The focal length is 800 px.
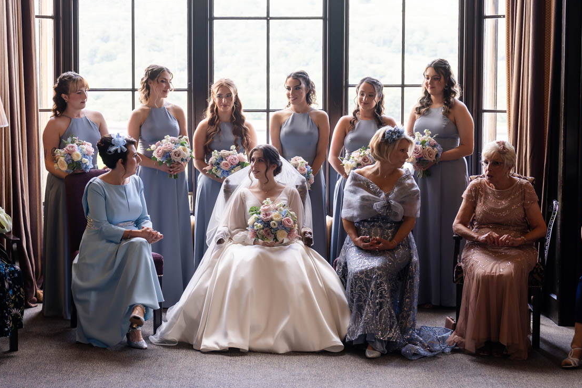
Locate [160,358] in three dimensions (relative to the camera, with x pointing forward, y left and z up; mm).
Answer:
(4752, 784, -984)

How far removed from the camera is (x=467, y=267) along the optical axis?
5087mm

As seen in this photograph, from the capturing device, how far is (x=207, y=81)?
22.3ft

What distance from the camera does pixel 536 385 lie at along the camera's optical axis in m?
4.37

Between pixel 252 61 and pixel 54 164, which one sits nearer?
pixel 54 164

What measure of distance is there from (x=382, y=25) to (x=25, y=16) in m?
2.98

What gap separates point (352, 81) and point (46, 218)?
9.27ft

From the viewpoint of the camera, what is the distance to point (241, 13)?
269 inches

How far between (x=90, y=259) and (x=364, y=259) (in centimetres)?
174

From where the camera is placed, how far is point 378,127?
6.10 m

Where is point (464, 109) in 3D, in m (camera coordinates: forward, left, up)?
(6.11, -1.31, 0.64)

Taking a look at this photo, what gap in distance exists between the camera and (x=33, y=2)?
20.5ft

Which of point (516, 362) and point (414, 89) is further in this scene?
point (414, 89)

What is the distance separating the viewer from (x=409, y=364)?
472 centimetres

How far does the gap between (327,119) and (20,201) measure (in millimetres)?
2440

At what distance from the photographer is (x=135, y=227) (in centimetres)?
523

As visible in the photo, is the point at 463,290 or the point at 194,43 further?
the point at 194,43

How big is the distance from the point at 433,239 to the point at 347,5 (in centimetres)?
216

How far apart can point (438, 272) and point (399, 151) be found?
140 centimetres

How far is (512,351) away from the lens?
16.0 feet

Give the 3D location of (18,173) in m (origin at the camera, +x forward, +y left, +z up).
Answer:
(6.02, 2.10, 0.15)
